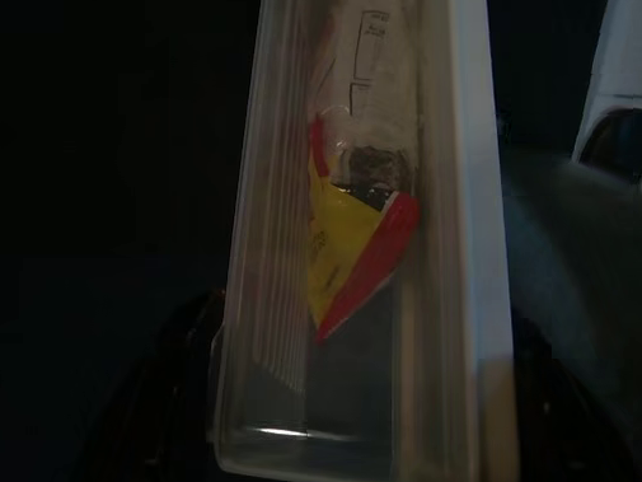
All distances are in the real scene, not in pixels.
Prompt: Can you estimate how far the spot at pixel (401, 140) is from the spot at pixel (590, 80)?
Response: Roughly 56.0 centimeters.

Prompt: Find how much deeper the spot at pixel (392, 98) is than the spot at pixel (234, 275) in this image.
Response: Roughly 3.1 centimeters.

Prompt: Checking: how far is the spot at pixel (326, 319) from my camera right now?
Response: Roughly 12.8 centimeters.

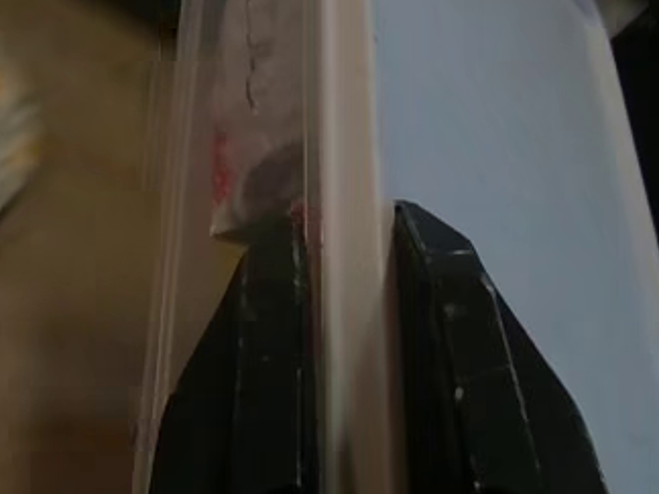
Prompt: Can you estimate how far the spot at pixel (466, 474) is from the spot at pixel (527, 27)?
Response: Roughly 17.4 centimeters.

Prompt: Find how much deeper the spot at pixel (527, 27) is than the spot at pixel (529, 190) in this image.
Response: Roughly 3.9 centimeters.

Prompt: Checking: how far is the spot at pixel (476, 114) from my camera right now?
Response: Roughly 16.9 centimeters.

